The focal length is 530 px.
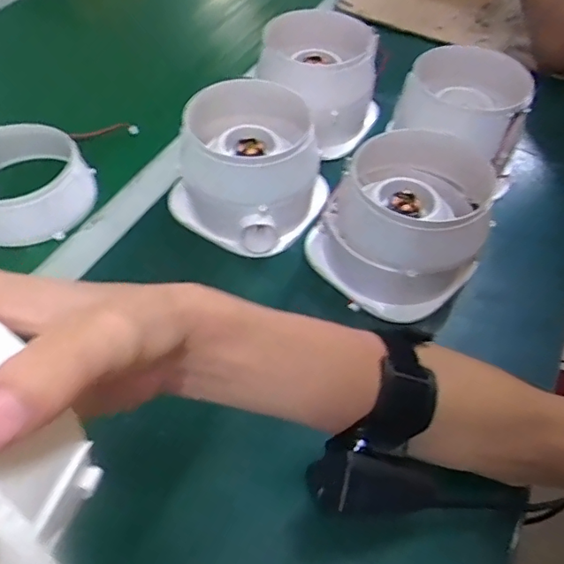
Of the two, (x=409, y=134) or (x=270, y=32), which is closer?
(x=409, y=134)

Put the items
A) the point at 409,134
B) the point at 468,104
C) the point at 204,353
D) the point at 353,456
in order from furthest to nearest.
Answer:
1. the point at 468,104
2. the point at 409,134
3. the point at 353,456
4. the point at 204,353

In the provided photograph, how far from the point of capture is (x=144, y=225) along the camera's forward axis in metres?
0.518

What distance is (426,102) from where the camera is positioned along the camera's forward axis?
1.649 ft

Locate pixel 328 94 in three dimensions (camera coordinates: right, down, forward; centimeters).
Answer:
(4.8, -19.5, 55.0)

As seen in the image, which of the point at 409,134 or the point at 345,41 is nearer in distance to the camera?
the point at 409,134

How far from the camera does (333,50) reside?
1.933ft

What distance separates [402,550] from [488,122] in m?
0.374

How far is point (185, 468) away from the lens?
0.376 m

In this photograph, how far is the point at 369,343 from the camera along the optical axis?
0.941 ft

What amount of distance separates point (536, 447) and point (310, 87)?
0.400 metres

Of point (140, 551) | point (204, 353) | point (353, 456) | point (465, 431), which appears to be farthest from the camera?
point (140, 551)

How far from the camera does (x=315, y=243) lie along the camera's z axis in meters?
0.488

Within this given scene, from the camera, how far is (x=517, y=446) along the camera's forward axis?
309 millimetres

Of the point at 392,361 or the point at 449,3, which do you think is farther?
the point at 449,3

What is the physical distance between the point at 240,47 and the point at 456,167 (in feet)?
4.126

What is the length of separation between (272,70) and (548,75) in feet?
1.209

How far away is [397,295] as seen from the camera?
1.504 feet

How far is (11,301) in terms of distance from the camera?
0.183 meters

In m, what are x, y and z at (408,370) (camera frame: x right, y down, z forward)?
(0.068, 0.048, 0.286)

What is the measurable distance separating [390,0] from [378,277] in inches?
20.93

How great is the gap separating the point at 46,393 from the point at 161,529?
0.842ft

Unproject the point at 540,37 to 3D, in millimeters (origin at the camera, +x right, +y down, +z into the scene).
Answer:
(351, -331, 718)
